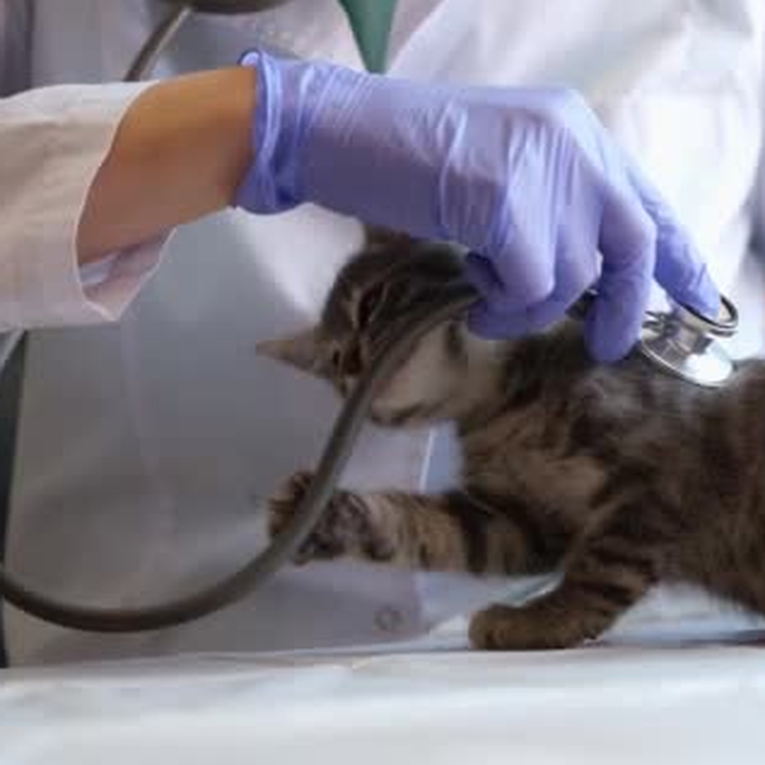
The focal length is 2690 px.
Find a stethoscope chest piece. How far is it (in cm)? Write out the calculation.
Position in the image: (691, 343)
Edge pixels: (638, 341), (732, 358)
Span in pixels = sqrt((732 - 638)^2 + (358 - 341)^2) = 96 px
Real span: about 3.9 cm
Distance from the camera = focal length * real span / span in pixels = 2690 * 3.9 / 96 = 109.3 cm
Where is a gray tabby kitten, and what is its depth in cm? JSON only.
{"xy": [703, 488], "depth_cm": 116.2}
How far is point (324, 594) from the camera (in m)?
1.242
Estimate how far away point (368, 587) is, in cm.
124.1
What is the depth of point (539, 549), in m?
1.193
